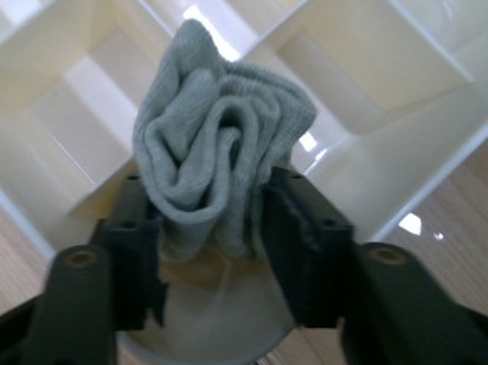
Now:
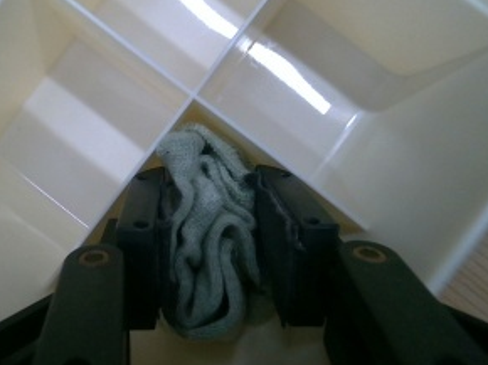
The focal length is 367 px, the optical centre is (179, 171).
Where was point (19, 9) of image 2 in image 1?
out of view
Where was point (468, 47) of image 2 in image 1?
[436, 89]
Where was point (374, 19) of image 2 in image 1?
[367, 57]
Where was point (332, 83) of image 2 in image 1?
[326, 105]
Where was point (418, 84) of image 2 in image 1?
[396, 117]
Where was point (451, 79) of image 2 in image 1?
[421, 113]
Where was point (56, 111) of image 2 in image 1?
[90, 86]
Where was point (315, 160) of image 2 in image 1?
[302, 167]
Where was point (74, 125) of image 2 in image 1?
[103, 100]
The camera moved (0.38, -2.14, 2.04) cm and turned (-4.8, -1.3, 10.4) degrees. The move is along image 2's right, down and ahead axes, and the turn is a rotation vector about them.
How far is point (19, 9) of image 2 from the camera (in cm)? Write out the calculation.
Match in image 1: out of view, so can't triangulate
Depth: about 10.6 cm
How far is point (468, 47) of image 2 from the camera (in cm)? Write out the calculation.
Match in image 1: (436, 89)
Lens distortion: small
With the camera's turn undone = (436, 89) rotated by (4.8, 1.3, -10.4) degrees = (433, 6)
Parallax in y = 6 - 47 = -41 px
Pixels from centre = 6 - 171 = -165 px
Depth = (focal length * move down - pixels from centre * move ahead) / parallax = (367 * (-2.14) - (-165) * 2.04) / (-41) = (-785.38 - (-336.6)) / (-41) = -448.78 / (-41) = 10.9 cm
